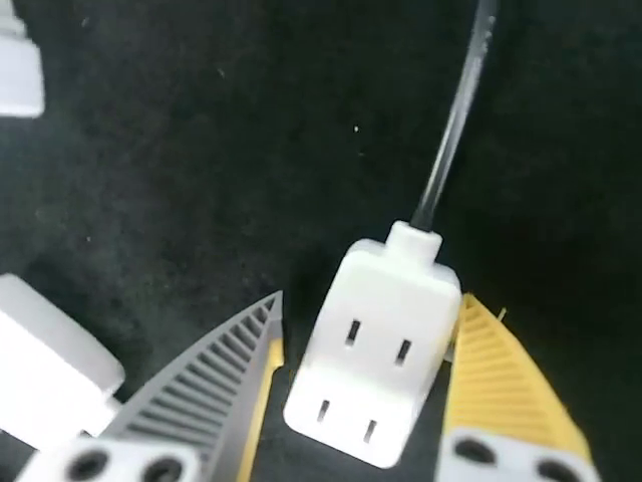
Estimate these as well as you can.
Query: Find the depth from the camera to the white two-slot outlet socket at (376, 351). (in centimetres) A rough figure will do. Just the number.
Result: 10
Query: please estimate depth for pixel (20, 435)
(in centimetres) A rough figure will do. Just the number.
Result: 13
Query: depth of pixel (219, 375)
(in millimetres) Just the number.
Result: 95
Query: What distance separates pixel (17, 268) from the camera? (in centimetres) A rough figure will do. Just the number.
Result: 15
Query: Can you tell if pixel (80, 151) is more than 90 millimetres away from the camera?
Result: yes
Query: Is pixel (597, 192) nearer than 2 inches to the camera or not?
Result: no
